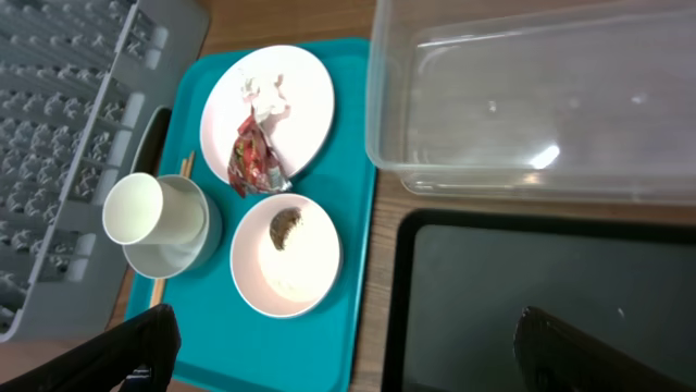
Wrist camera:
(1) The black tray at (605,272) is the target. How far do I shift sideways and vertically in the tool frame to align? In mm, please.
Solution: right by 215, down by 109
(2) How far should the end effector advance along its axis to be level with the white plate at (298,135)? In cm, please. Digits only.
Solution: 33.6
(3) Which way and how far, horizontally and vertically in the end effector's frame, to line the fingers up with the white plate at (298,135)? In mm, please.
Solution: left by 57, down by 39
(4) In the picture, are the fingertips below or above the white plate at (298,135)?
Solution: below
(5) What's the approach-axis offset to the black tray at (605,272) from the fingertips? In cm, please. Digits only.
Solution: 16.7
